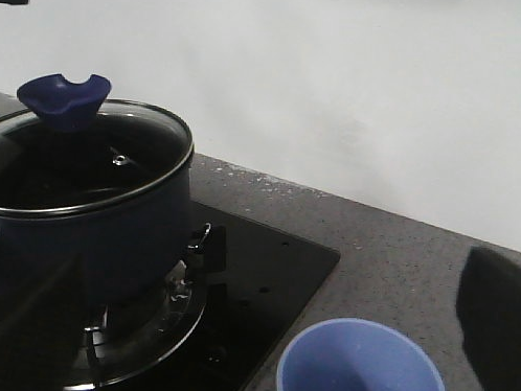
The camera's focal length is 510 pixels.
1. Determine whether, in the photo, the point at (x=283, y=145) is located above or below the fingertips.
above
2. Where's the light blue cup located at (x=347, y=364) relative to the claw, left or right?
right
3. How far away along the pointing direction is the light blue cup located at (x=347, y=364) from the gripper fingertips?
13.8 centimeters
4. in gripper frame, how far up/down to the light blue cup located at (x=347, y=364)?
15.2 centimeters down
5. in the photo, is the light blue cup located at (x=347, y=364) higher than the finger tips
no
